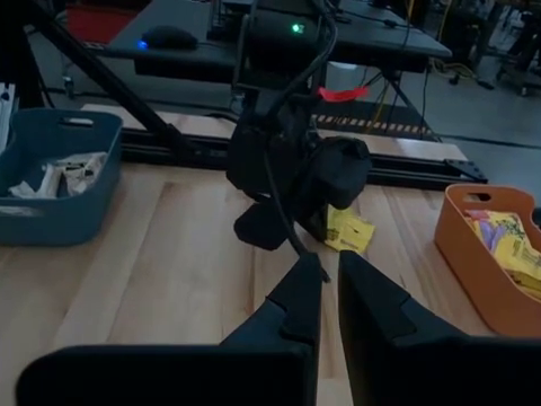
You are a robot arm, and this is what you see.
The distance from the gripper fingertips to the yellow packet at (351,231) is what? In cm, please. 40.6 centimetres away.
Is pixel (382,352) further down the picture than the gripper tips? Yes.
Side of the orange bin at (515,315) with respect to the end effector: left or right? Right!
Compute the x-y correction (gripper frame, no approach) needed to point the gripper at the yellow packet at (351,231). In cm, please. You'd move 8.0 centimetres right and 15.7 centimetres down.
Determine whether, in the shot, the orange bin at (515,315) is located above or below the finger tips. In the shot, the orange bin at (515,315) is below the finger tips.
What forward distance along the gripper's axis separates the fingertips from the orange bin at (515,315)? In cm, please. Approx. 21.8 centimetres.
